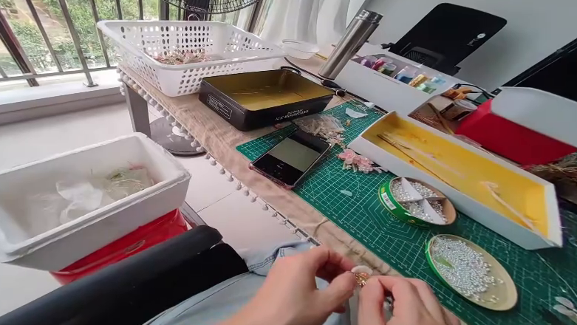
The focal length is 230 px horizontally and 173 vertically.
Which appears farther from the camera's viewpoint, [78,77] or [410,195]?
[78,77]

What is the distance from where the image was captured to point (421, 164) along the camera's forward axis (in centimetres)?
53.1

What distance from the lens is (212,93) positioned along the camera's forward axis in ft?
1.318

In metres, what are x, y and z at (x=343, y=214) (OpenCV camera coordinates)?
(0.072, 0.096, 0.360)

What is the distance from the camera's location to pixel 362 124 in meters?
0.586

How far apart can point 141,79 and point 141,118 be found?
8.85 inches

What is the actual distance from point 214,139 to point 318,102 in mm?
273

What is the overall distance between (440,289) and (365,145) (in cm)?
27.4

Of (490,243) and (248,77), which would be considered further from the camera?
(248,77)

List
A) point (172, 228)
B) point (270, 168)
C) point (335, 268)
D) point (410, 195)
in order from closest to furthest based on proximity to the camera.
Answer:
point (335, 268), point (270, 168), point (410, 195), point (172, 228)

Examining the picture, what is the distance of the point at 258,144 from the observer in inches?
15.82

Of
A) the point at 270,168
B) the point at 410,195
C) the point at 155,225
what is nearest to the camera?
the point at 270,168

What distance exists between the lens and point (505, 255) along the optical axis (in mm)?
426

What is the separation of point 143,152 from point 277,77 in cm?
43.0

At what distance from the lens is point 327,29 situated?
1.840 metres

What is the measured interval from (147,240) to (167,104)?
0.418m

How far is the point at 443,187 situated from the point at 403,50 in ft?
6.586

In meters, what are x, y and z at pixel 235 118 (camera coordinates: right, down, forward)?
(-0.092, -0.102, 0.388)

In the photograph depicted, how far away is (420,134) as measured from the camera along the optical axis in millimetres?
617

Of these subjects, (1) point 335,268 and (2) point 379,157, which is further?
(2) point 379,157

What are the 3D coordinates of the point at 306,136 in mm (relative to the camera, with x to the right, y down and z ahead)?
(30, -65, 461)

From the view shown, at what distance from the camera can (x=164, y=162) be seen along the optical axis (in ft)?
1.431

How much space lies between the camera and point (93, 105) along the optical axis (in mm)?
1242
